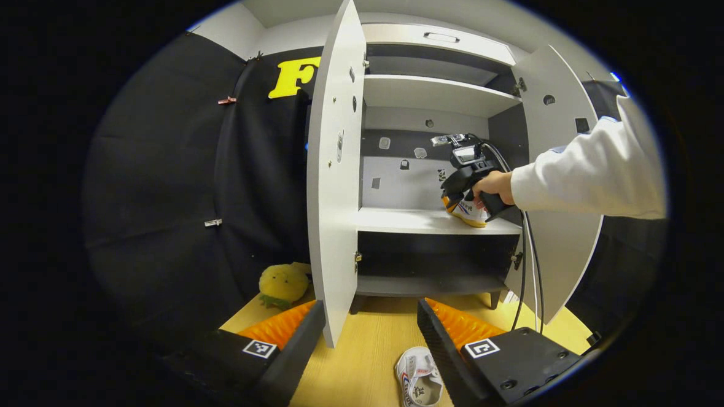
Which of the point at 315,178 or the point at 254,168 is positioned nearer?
the point at 315,178

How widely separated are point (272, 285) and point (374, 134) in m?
0.704

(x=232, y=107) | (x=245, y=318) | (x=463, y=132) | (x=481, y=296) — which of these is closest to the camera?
(x=245, y=318)

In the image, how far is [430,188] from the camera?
711 millimetres

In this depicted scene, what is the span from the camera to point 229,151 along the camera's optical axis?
32.05 inches

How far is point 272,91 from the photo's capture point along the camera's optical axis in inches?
32.14

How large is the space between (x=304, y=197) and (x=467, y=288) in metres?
0.777

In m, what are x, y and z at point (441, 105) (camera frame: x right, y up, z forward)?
(0.283, 0.405, 0.587)

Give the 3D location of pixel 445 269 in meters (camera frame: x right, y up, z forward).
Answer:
(0.267, -0.241, 0.557)

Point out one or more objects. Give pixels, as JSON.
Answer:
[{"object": "white sleeve", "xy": [586, 171]}, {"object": "floor", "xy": [359, 368]}]

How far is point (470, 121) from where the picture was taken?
643mm

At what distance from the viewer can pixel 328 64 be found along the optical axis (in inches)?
7.08

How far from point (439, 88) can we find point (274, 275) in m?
0.864

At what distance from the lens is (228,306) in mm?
735

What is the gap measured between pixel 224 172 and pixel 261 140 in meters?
0.267

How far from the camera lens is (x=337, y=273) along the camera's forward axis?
295mm

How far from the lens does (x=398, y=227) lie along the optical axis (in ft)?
1.495

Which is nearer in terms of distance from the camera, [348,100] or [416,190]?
[348,100]
